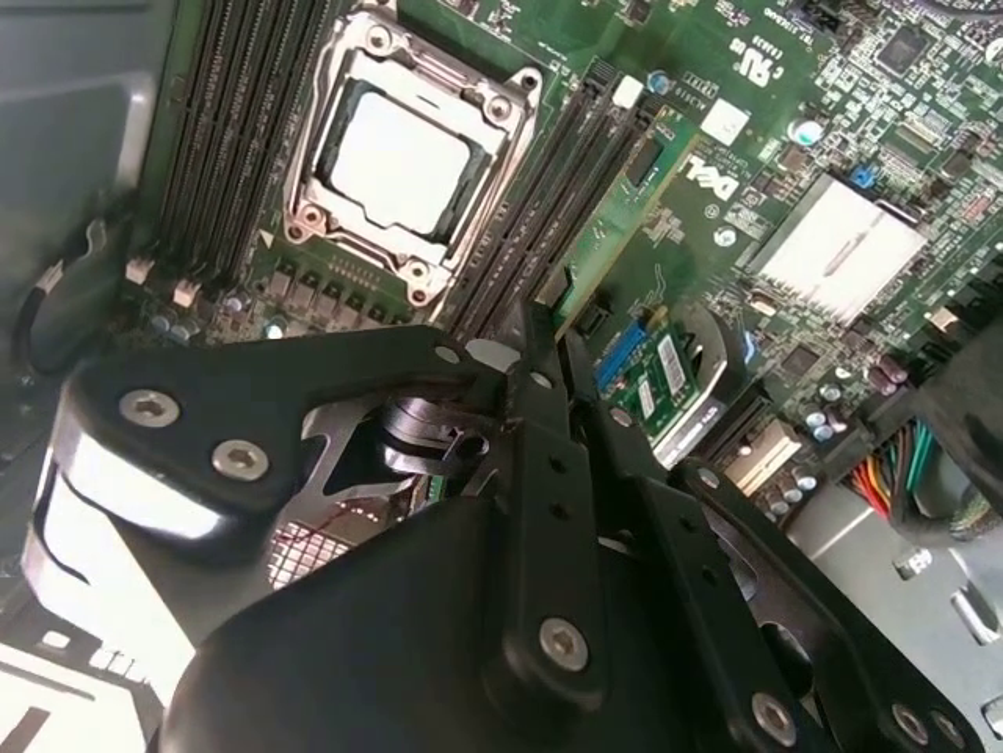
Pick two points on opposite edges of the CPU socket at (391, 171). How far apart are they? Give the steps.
Physical size ≈ 8.2 cm
Endpoints: (354, 254), (446, 54)
Apparent size = √((446 - 354)² + (254 - 54)²) = 220 px
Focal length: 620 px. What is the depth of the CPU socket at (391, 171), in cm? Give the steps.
Distance = focal length · physical size / apparent size = 620 · 8.2 / 220 = 23.1 cm
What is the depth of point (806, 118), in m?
0.213
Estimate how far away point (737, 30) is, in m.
0.203
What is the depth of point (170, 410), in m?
0.076
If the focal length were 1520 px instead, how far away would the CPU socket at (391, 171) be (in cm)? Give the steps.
Distance = focal length · physical size / apparent size = 1520 · 8.2 / 220 = 56.7 cm
